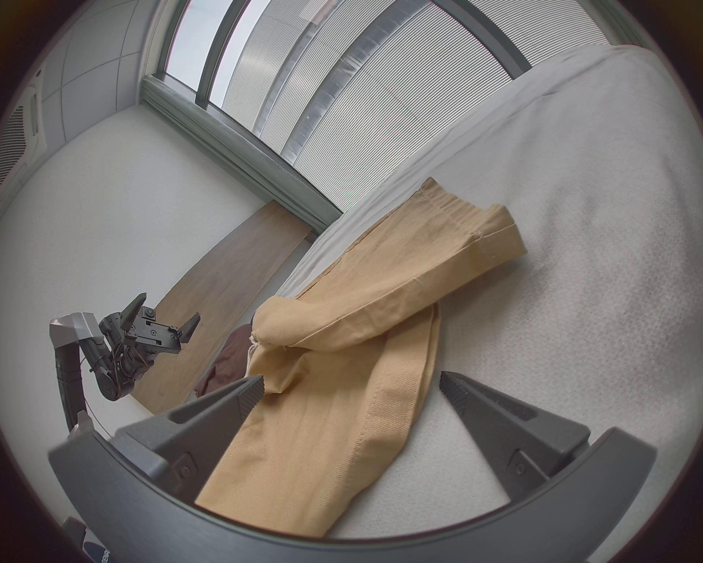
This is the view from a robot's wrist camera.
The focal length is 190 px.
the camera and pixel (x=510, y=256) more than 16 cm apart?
No
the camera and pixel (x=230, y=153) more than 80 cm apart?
Yes
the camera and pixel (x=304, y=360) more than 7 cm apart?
Yes
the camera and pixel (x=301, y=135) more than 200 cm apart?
No
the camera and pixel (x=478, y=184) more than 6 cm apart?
Yes
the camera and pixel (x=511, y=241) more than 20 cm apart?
No
